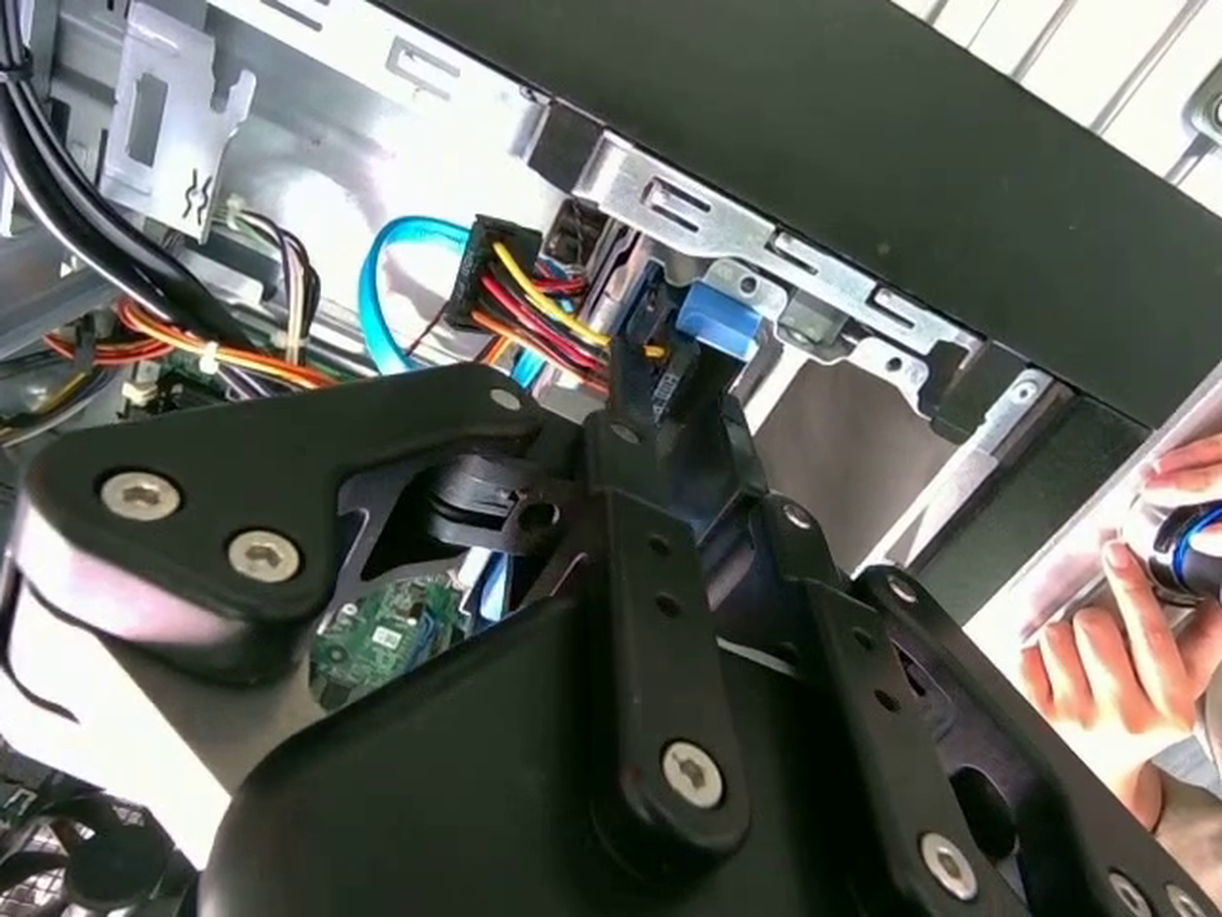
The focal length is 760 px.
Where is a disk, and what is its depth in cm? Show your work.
Position in the image: (711, 316)
Edges: (682, 302), (756, 339)
Apparent span = √((756 - 682)² + (339 - 302)²) = 83 px
True span ≈ 1.6 cm
Depth = focal length · true span / apparent span = 760 · 1.6 / 83 = 14.7 cm
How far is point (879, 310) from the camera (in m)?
0.141
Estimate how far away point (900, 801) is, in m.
0.072
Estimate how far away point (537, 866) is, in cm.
6.0
